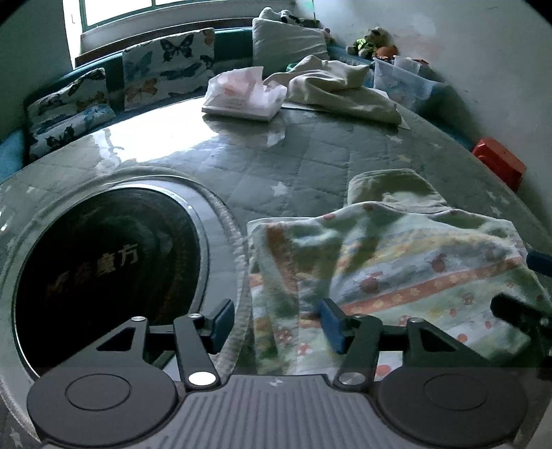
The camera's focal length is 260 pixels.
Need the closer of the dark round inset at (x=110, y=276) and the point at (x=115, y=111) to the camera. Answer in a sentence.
Comparing the dark round inset at (x=110, y=276) with the point at (x=115, y=111), the nearer to the camera is the dark round inset at (x=110, y=276).
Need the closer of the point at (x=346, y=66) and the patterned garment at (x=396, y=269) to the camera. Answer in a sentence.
Comparing the point at (x=346, y=66) with the patterned garment at (x=396, y=269), the nearer to the camera is the patterned garment at (x=396, y=269).
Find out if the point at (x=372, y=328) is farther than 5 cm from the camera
Yes
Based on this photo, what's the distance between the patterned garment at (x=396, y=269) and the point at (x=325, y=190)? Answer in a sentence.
The Euclidean distance from the patterned garment at (x=396, y=269) to the point at (x=325, y=190) measures 11.7 cm.
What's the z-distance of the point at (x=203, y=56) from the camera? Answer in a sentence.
Looking through the camera, the point at (x=203, y=56) is about 126.6 cm away.
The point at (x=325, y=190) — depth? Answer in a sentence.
The camera sees the point at (x=325, y=190) at a depth of 25.9 cm.
